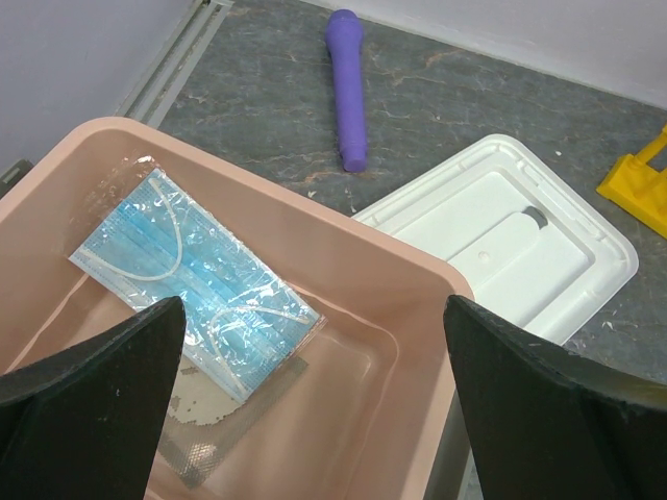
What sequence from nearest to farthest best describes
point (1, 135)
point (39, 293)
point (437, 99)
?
point (39, 293)
point (1, 135)
point (437, 99)

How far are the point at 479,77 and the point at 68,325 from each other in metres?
0.572

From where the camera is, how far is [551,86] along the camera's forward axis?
63.3cm

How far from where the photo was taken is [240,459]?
0.344 metres

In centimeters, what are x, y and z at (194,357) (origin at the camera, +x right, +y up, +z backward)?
(-10.8, -8.4, -34.5)

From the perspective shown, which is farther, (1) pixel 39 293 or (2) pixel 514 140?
(2) pixel 514 140

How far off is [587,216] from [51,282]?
1.729 feet

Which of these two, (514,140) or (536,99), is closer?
(514,140)

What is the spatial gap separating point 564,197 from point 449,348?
445 millimetres

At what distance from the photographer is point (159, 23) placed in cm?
57.9

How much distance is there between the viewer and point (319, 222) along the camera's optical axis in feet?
0.965

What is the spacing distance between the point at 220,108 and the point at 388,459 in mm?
413

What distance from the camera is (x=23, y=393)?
2.83 inches

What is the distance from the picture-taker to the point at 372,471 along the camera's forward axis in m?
0.294

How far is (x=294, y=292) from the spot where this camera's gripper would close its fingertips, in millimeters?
212

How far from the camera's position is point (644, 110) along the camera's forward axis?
64.3 centimetres

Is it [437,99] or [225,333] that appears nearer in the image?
[225,333]

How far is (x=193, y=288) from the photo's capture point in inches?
13.55

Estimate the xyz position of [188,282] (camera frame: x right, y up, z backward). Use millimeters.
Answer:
(-112, -25, -343)

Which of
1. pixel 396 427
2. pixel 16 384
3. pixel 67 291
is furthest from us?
pixel 67 291

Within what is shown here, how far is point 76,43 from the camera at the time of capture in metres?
0.434

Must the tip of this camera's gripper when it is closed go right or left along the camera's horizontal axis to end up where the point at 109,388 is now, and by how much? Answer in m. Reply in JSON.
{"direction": "left", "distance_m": 0.041}

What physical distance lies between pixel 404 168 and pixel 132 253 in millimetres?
313

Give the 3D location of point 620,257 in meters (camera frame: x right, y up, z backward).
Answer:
(0.305, -0.008, -0.485)

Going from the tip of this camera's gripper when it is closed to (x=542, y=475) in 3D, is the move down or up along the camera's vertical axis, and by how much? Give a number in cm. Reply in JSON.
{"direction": "down", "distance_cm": 2.4}

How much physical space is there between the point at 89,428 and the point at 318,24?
636 mm

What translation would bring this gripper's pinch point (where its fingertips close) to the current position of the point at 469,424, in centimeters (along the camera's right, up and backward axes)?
(4.4, -2.9, 2.4)
